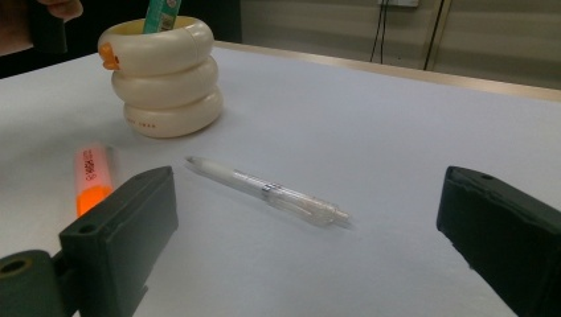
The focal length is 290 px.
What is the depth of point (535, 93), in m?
0.39
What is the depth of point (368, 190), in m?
0.22
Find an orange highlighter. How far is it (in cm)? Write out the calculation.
Location: (94, 188)
Edge pixels: (75, 180), (110, 178)
Size in pixels = √((110 - 75)² + (180 - 178)²) = 35 px
Actual size ≈ 2.7 cm
Depth = focal length × actual size / size in pixels = 290 × 2.7 / 35 = 22.4 cm
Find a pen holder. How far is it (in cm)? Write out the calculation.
Location: (160, 62)
Edge pixels: (112, 85), (217, 69)
Size in pixels = √((217 - 112)² + (85 - 69)²) = 106 px
Actual size ≈ 9.5 cm
Depth = focal length × actual size / size in pixels = 290 × 9.5 / 106 = 26.0 cm
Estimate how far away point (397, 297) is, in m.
0.15
